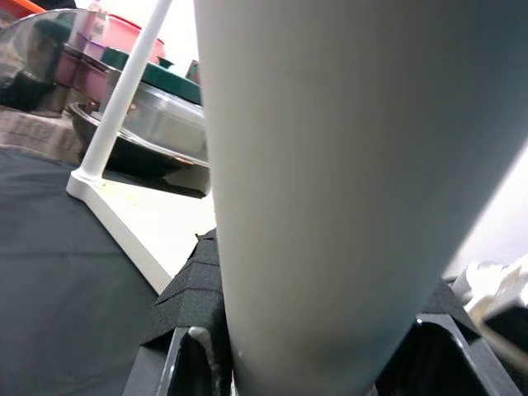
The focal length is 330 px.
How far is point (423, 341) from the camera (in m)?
0.064
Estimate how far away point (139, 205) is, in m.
0.591
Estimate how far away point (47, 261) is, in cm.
37.0
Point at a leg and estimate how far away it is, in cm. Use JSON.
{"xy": [331, 181], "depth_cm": 4.3}
